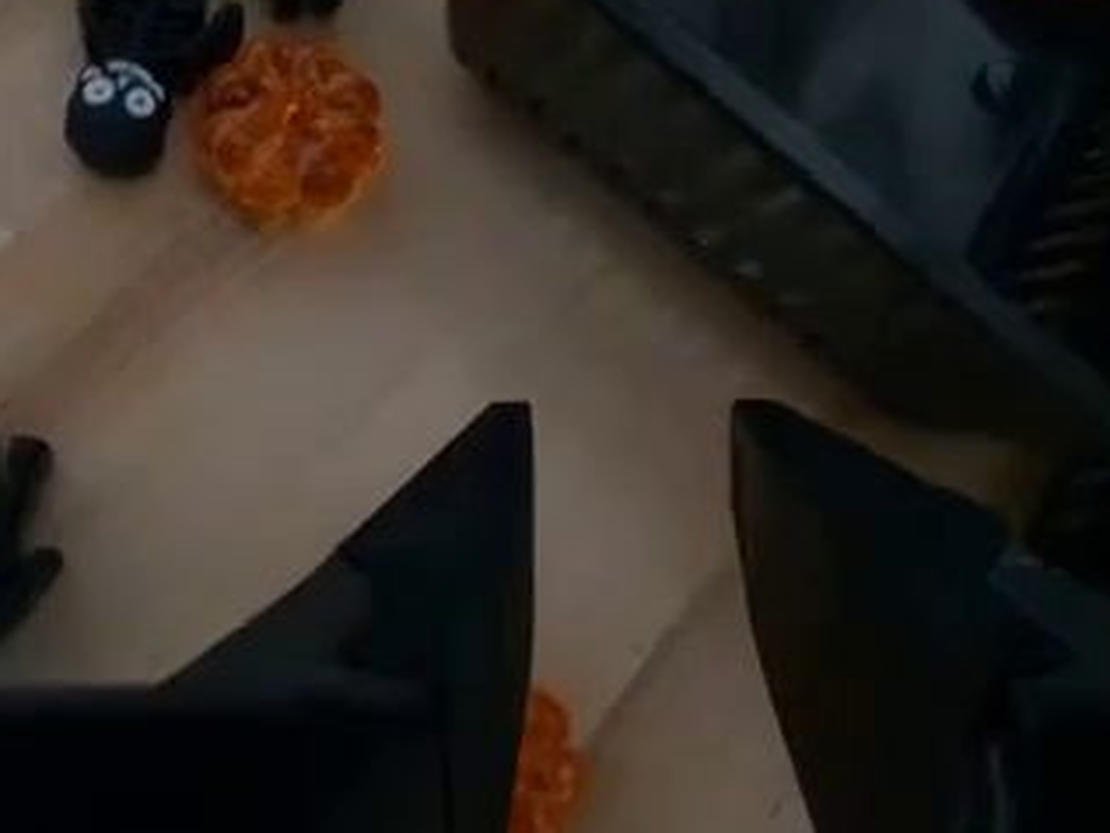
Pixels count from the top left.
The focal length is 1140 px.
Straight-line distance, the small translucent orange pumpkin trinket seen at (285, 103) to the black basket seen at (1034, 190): 12 cm.
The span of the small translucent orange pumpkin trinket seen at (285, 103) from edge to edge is 2 cm.
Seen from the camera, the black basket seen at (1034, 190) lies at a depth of 18 cm.
